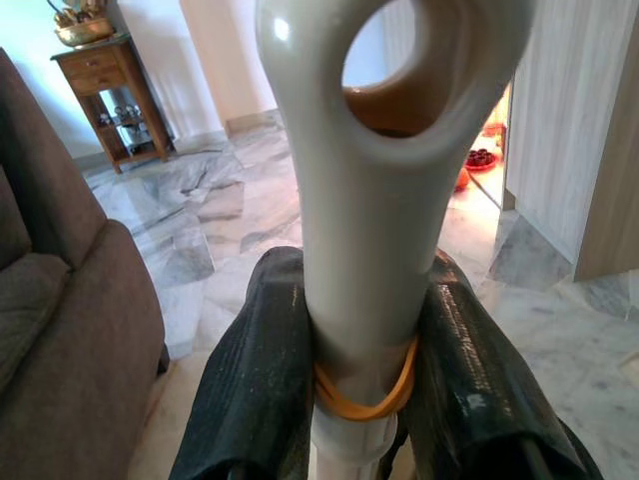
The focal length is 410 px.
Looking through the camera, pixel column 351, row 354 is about 2.7 in away.
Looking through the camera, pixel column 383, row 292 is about 2.5 in away.
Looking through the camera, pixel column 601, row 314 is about 39.4 in away.
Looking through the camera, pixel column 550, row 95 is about 40.5 in away.
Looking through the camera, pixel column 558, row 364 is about 36.0 in away.
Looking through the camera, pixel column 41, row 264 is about 30.6 in away.
